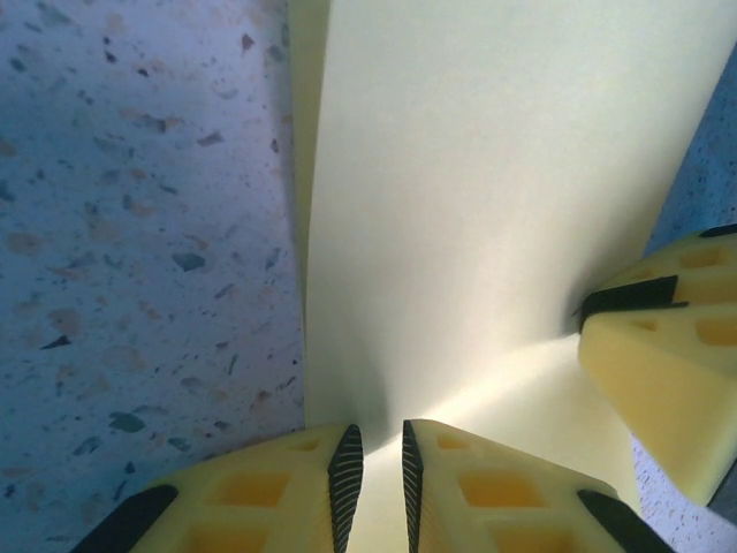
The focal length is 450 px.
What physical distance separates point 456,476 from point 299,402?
0.102 ft

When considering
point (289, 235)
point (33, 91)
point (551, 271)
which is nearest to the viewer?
point (33, 91)

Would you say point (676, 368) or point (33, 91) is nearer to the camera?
point (33, 91)

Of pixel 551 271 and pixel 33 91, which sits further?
pixel 551 271

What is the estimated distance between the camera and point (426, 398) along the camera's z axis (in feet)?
0.327

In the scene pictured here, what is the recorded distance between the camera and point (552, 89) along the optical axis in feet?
0.307

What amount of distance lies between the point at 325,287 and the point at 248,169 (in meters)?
0.024

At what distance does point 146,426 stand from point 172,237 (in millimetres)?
30

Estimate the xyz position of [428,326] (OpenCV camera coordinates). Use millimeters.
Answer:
(13, 11, 94)

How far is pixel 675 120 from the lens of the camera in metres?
0.119

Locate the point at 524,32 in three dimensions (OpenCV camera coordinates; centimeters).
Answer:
(3.0, -4.7, 8.6)

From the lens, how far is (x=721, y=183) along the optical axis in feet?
0.464

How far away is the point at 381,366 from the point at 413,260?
0.073 ft

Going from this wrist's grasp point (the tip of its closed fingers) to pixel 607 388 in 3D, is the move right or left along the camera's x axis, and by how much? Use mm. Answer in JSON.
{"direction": "right", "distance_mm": 56}

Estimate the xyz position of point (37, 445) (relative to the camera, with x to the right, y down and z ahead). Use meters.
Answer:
(-0.046, 0.024, 0.062)

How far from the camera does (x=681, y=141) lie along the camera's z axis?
123 millimetres

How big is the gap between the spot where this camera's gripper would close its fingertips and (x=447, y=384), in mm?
21

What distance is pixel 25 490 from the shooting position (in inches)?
2.48

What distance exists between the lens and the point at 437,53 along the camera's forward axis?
0.252 ft

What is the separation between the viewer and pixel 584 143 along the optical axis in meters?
0.103

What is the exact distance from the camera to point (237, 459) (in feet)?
0.234

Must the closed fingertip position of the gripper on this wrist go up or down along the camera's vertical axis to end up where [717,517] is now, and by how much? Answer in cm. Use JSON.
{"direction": "down", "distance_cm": 9.9}

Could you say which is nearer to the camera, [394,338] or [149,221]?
[149,221]

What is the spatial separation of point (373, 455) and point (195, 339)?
4.9 centimetres

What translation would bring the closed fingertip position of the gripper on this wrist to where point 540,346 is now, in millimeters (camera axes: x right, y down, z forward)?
(44, -16, 24)

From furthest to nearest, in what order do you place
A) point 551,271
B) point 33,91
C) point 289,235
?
1. point 551,271
2. point 289,235
3. point 33,91
